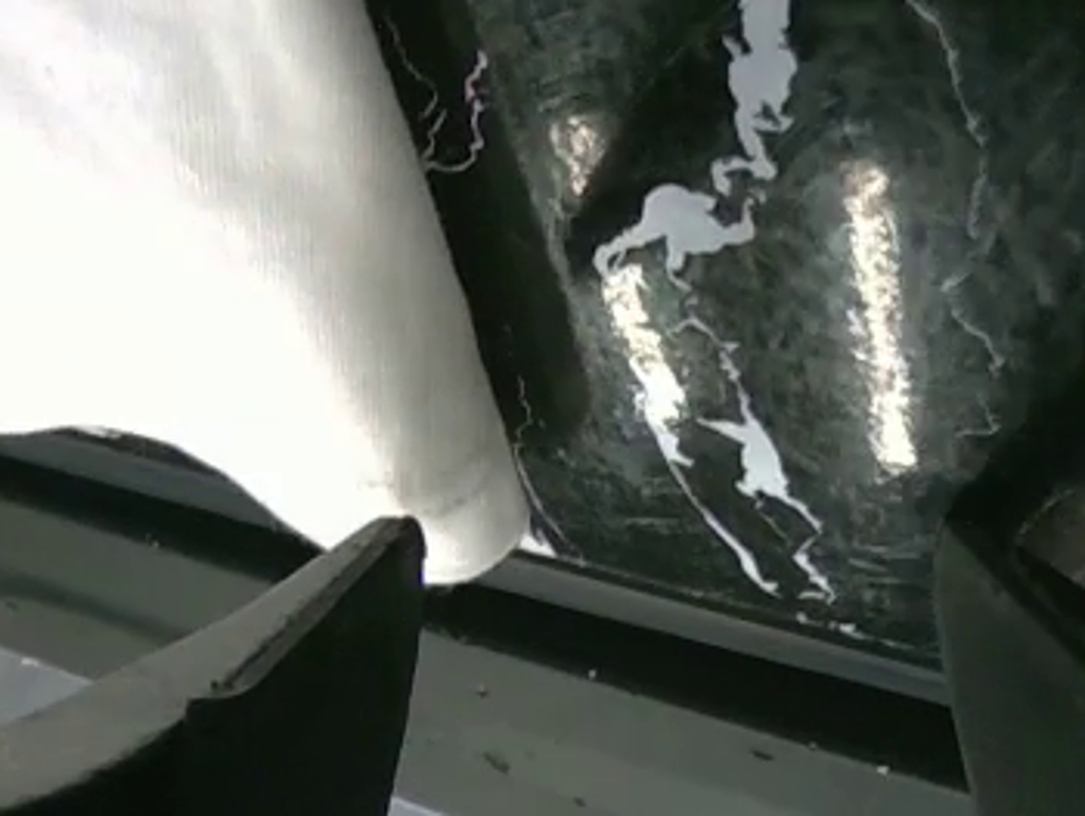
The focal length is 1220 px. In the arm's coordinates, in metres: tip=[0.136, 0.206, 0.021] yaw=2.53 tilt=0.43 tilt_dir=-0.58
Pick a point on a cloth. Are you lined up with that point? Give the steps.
Cloth: pixel (48, 141)
Where the gripper would land: (721, 459)
Gap right in the picture ~ -0.061 m
Gap up in the picture ~ 0.051 m
Picture right, in the arm's axes = (cos(yaw), sin(yaw)) = (cos(2.53), sin(2.53)) = (-0.819, 0.574)
Picture up, in the arm's axes = (-sin(yaw), cos(yaw)) = (-0.574, -0.819)
Move = gap right * picture right + gap up * picture up = -0.061 * (-0.819, 0.574) + 0.051 * (-0.574, -0.819) = (0.021, -0.077) m
New position = tip + move = (0.136, 0.206) + (0.021, -0.077) = (0.157, 0.129) m
Length of the move = sqrt(0.021**2 + (-0.077)**2) = 0.080 m
Lined up (within 0.02 m)? 0.080 >= 0.02, so no
